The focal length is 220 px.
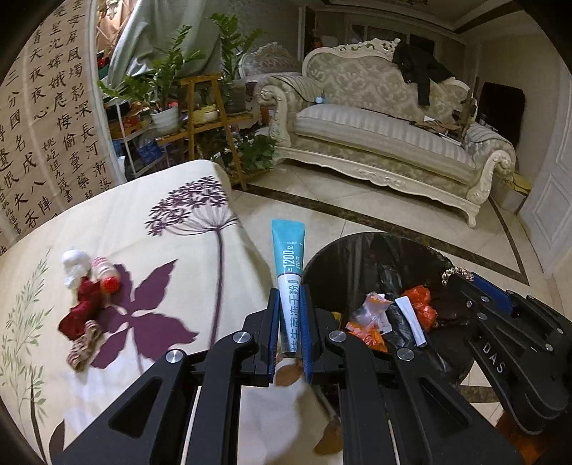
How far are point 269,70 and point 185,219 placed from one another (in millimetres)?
3152

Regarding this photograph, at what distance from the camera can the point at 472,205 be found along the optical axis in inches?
43.95

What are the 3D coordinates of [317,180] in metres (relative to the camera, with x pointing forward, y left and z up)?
(1.481, -0.199, 0.415)

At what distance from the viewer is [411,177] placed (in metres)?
1.234

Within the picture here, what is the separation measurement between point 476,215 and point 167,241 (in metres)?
1.896

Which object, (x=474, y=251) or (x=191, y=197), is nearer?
(x=191, y=197)

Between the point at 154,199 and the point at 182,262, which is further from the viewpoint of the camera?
the point at 154,199

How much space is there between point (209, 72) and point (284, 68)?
2140 mm

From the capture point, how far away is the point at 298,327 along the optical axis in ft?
0.339

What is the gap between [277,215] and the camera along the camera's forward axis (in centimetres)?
121.5

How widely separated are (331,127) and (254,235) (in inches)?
31.93

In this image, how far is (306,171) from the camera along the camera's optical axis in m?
1.569

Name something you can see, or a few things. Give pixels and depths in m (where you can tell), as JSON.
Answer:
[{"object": "cream sofa", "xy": [375, 136], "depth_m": 1.139}, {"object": "white wad", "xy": [73, 267]}, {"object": "white door", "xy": [551, 200]}, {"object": "flowered tablecloth", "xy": [143, 215], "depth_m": 0.241}, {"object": "red-capped bottle", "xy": [107, 279], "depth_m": 0.149}, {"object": "calligraphy screen", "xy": [47, 125]}]

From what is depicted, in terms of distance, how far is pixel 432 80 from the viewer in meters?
1.156

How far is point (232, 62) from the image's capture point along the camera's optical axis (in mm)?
861

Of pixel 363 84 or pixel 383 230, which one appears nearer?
pixel 383 230

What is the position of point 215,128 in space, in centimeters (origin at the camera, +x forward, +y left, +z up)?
(108.4, 42.0, 64.0)

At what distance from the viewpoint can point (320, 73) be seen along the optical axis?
4.945ft
